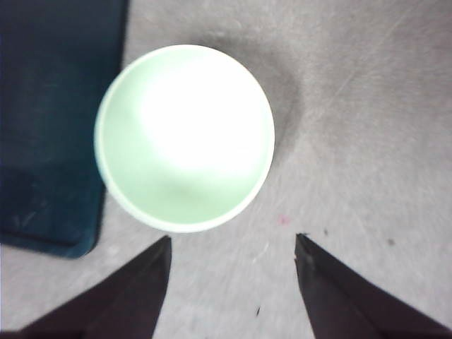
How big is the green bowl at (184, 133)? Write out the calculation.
Physical span ≈ 13.8 cm
Edges: (184, 45), (184, 232)
Apparent span = 232 - 45 = 187 px
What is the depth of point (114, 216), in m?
0.307
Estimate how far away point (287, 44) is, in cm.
27.6
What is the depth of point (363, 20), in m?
0.267
